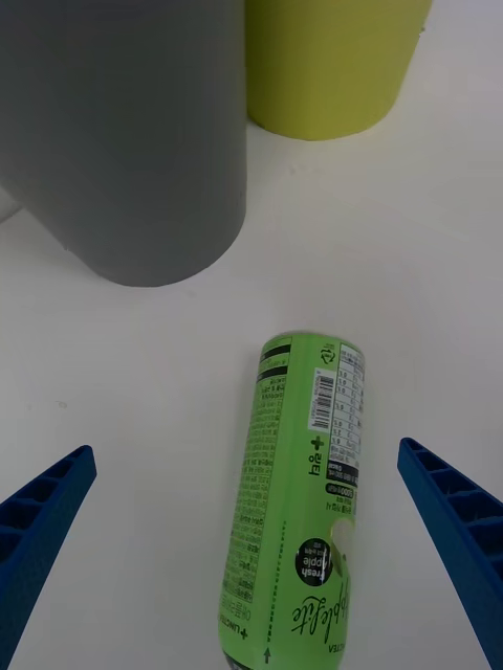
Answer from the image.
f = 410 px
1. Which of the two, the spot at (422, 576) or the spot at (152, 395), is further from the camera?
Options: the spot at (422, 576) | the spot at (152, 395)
the spot at (152, 395)
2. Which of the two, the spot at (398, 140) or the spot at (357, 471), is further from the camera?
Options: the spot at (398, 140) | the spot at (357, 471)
the spot at (398, 140)
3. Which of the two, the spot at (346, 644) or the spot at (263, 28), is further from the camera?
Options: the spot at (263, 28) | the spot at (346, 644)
the spot at (263, 28)
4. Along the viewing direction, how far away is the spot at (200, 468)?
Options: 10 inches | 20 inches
10 inches
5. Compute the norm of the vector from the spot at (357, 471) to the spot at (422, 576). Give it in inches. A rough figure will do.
3 inches
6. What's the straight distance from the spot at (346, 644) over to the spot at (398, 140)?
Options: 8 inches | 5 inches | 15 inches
15 inches
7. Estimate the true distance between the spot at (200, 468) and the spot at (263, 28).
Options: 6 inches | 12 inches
12 inches
